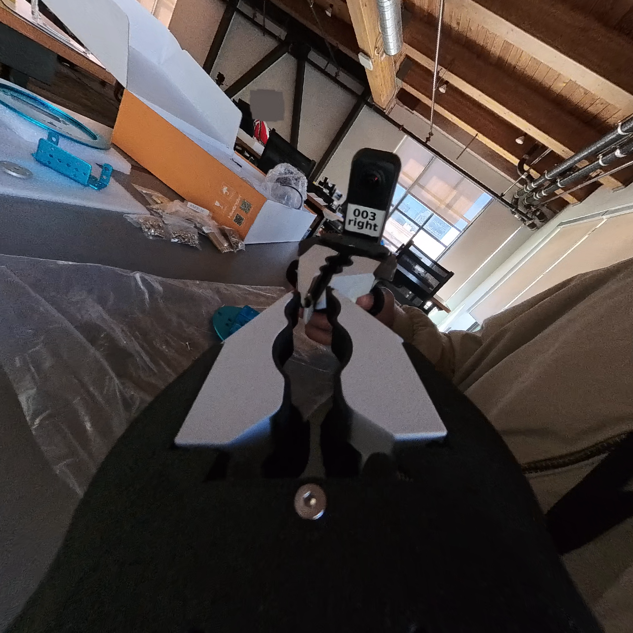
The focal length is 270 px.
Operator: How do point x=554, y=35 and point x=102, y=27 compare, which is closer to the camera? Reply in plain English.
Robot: For point x=554, y=35 versus point x=102, y=27, closer to the camera is point x=102, y=27.
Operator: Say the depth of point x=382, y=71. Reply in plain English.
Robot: The distance from the camera to point x=382, y=71 is 4517 mm.
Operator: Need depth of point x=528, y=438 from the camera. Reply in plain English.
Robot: From the viewpoint of this photo, point x=528, y=438 is 226 mm away.
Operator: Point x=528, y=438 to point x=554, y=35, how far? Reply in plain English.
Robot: The segment joining point x=528, y=438 and point x=554, y=35 has a length of 4160 mm.
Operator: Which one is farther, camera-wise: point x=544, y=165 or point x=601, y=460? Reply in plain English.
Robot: Out of point x=544, y=165 and point x=601, y=460, the one further from the camera is point x=544, y=165.
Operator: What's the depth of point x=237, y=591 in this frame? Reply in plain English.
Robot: The camera sees point x=237, y=591 at a depth of 40 mm.
